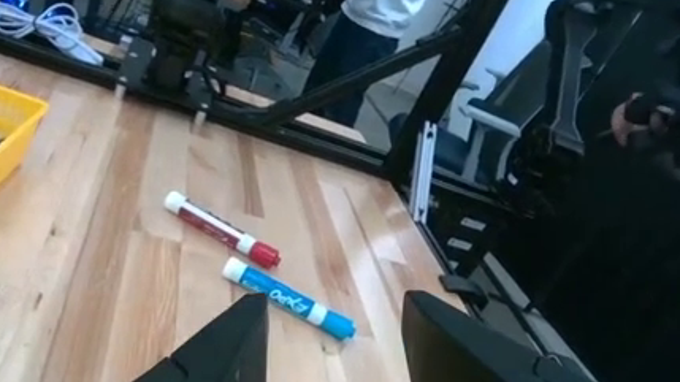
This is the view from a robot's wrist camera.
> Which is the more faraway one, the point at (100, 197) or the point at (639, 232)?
point at (639, 232)
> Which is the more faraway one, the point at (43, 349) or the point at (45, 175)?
point at (45, 175)
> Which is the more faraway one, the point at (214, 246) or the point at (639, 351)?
point at (639, 351)
